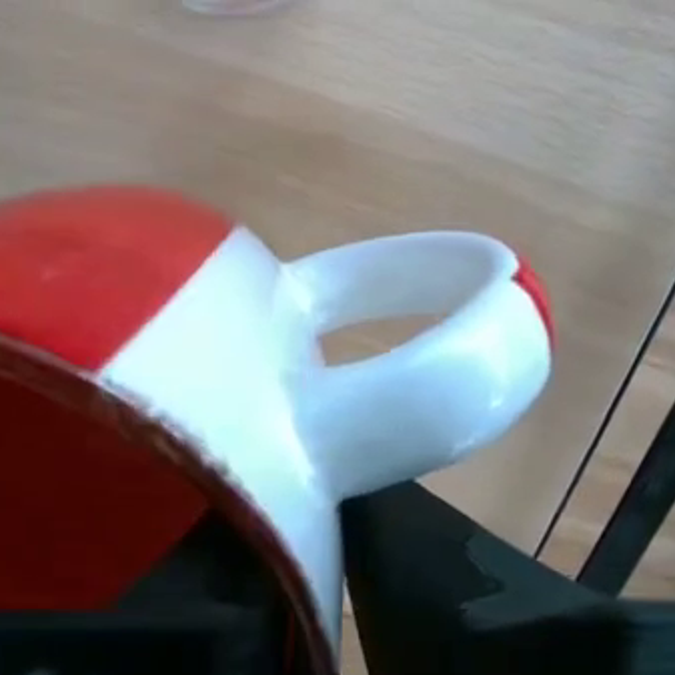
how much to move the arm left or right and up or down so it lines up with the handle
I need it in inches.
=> 0.3 right, 0.9 up
